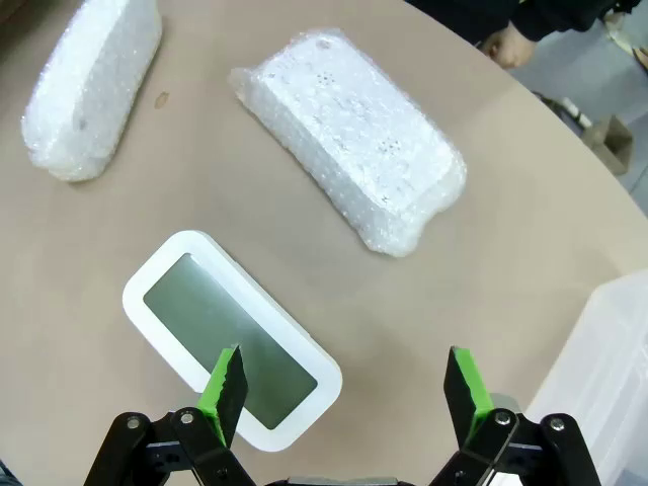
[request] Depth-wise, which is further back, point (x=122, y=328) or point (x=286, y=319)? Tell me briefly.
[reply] Point (x=122, y=328) is the more distant one.
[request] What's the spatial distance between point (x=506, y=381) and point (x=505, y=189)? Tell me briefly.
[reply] My estimate is 15.9 cm.
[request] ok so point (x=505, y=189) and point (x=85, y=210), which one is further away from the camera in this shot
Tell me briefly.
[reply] Looks like point (x=505, y=189).
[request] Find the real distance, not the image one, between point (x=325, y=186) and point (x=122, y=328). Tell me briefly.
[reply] 18.0 cm or so.
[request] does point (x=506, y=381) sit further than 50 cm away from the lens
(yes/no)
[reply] No.
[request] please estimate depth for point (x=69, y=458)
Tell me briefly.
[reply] Roughly 21.2 cm.
